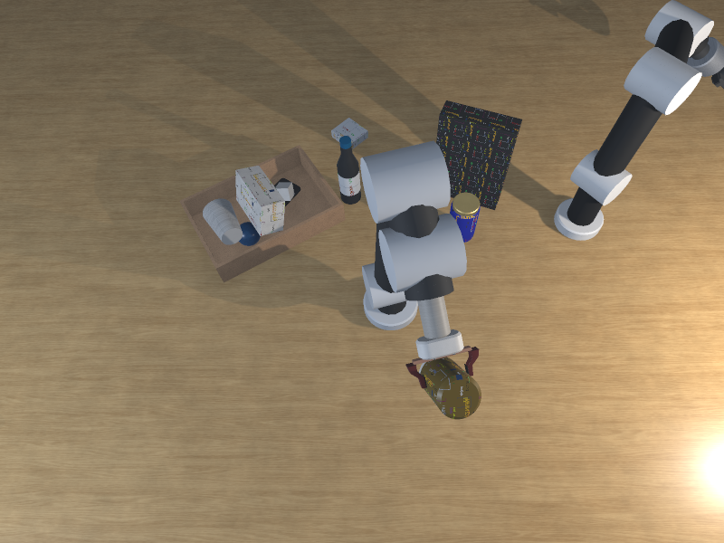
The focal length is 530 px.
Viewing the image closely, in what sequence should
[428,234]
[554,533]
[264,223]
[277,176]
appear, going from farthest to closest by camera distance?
[277,176] → [264,223] → [554,533] → [428,234]

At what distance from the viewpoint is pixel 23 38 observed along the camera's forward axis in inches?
78.39

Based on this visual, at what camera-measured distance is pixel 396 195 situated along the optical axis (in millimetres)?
780

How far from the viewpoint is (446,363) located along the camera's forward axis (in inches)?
34.85

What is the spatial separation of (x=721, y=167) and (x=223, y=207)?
4.699ft

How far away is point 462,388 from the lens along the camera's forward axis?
820mm

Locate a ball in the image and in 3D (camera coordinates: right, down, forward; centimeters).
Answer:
[249, 234], at (-30.4, -9.9, 142.0)

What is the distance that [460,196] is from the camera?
135.7cm

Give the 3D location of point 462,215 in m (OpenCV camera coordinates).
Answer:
(0.257, -0.142, 1.341)

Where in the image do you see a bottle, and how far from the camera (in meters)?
(348, 173), 1.413 meters

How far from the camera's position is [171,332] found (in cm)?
135.2

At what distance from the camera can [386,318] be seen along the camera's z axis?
1307mm

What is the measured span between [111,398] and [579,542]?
3.592 ft

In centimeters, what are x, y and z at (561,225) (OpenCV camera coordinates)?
(54.1, -12.4, 142.8)

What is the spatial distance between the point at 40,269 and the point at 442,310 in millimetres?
1199

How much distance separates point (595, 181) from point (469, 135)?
1.051 feet

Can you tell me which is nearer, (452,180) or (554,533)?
(554,533)

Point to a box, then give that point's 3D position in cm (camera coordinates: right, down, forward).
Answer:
[260, 200], at (-26.2, -18.3, 135.5)

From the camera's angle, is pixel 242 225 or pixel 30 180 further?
pixel 30 180

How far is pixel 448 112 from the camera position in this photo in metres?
1.285

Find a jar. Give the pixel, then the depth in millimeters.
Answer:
(465, 214), 1332 millimeters
